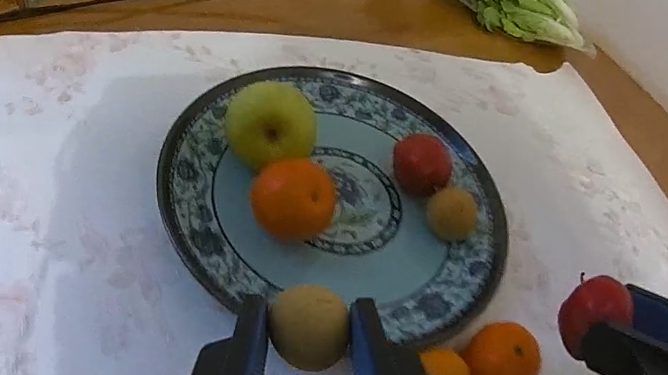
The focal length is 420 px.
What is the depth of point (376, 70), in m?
0.31
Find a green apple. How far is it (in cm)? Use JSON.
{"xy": [270, 123], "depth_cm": 18.2}
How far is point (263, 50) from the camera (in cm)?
29.7
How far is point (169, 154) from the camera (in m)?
0.18
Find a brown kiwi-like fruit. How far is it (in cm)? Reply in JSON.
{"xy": [308, 327], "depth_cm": 11.2}
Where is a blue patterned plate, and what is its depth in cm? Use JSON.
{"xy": [467, 288], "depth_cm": 18.2}
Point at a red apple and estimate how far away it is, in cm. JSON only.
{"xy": [422, 164], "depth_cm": 20.4}
